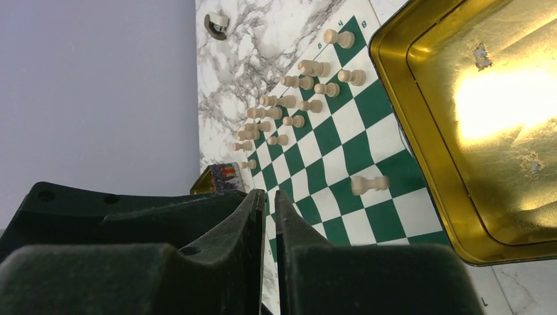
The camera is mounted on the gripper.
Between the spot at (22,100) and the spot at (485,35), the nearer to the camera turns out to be the spot at (485,35).
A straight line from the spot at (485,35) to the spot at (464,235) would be 13.7 cm long.
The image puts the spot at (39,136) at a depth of 60.6 cm.
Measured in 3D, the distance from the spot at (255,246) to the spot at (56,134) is 71.3 cm.
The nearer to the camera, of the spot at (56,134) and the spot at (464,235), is the spot at (464,235).
